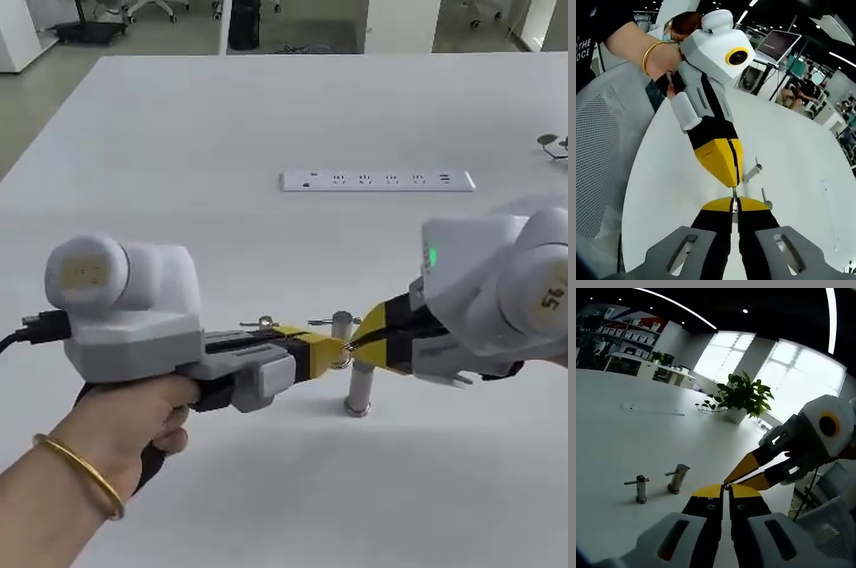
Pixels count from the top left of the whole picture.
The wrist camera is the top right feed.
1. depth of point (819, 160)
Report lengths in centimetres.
Approx. 39.0 cm.
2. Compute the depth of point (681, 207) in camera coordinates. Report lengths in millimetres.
Approx. 191 mm.
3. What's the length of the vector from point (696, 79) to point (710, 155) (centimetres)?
Approx. 7.7 cm.
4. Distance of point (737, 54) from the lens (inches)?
Approx. 4.3 in.
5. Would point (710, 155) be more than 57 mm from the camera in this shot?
Yes.
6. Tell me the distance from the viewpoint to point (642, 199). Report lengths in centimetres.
Approx. 17.6 cm.
